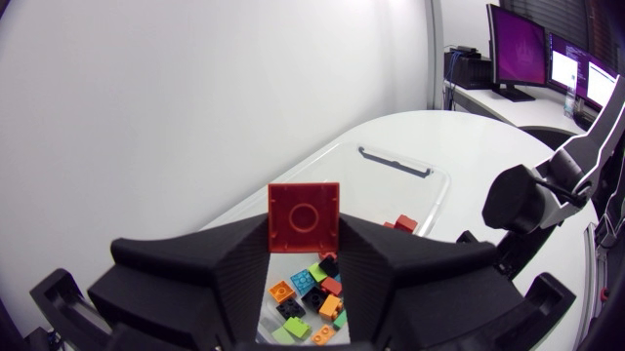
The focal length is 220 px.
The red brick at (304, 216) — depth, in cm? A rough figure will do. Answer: about 10 cm
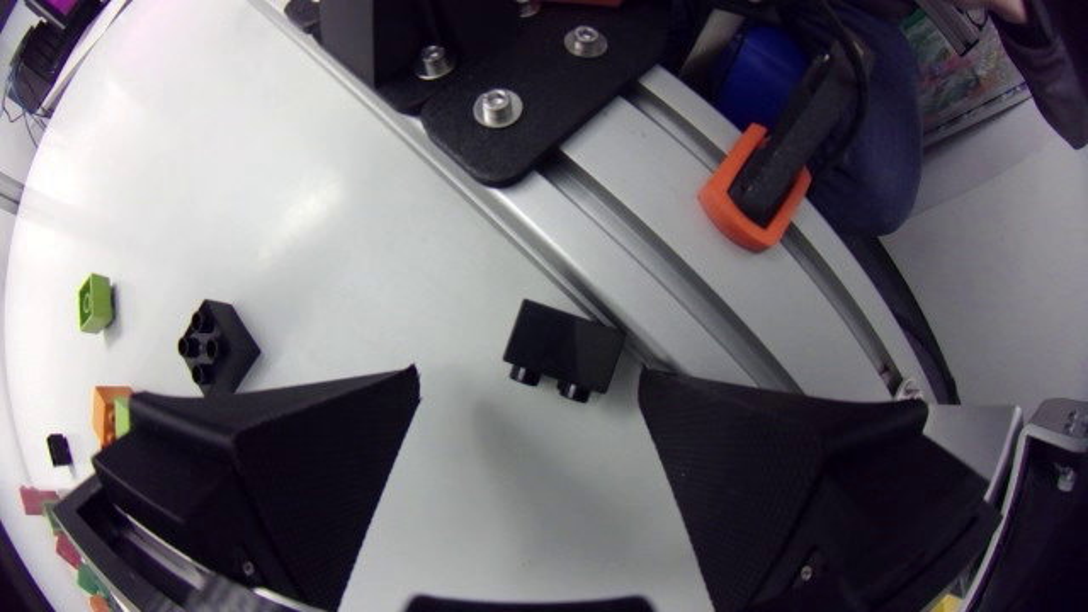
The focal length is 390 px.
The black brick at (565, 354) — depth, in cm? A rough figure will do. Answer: about 11 cm
